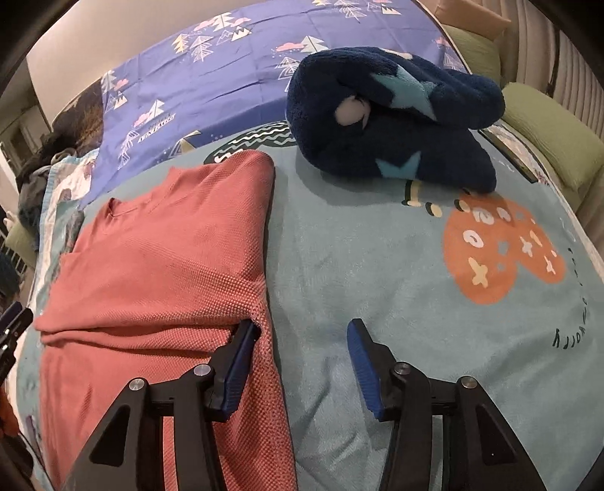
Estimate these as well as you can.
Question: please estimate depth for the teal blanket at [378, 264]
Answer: roughly 13.5 centimetres

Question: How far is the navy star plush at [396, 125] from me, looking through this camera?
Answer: roughly 15.1 centimetres

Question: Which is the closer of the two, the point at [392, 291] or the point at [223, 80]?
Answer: the point at [392, 291]

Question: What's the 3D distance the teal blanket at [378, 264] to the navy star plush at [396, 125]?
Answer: roughly 11.7 centimetres

